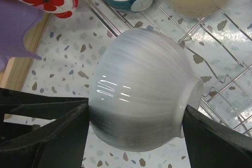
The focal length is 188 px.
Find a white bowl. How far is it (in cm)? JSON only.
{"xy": [143, 88], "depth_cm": 12.9}
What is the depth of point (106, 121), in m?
0.135
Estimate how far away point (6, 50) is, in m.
0.283
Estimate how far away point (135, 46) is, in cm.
13.7
